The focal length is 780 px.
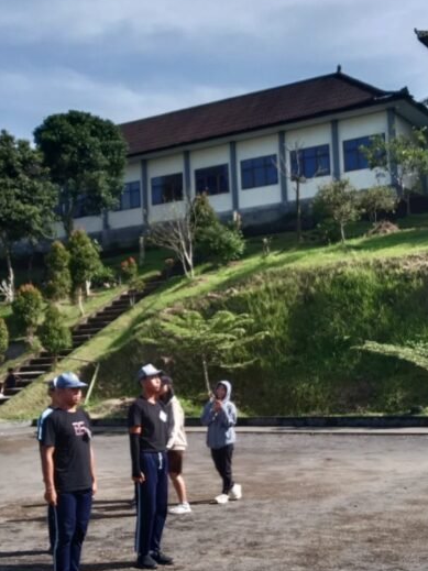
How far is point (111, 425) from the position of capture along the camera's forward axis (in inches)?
899

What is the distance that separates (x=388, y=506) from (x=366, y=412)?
1194 cm

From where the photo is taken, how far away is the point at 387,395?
853 inches

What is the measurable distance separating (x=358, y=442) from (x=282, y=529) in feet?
30.2

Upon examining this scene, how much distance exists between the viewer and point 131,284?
1391 inches

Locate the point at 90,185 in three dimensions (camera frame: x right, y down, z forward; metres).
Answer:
(-6.08, -4.93, 38.75)

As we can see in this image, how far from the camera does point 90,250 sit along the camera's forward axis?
35158 millimetres

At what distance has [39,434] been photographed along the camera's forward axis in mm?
6461

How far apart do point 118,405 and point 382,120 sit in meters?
18.3

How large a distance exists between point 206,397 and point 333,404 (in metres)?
4.44

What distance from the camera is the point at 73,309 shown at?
34353mm

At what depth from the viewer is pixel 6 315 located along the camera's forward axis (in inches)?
1403

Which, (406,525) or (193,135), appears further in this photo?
(193,135)

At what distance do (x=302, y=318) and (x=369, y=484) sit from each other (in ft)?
44.9

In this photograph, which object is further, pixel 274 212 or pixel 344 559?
pixel 274 212

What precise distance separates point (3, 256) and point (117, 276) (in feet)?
26.8

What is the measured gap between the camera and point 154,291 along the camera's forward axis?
33.4 meters

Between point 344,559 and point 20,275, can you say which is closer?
point 344,559

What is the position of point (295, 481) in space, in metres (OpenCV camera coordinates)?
(1.27, 3.07, 12.23)

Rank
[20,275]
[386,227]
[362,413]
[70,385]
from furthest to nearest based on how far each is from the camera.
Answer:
[20,275] → [386,227] → [362,413] → [70,385]

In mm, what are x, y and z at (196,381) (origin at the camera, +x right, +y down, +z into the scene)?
(-580, 3136, 25598)

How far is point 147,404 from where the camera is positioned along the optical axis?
7717 mm

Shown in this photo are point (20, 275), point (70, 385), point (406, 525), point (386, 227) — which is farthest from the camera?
point (20, 275)
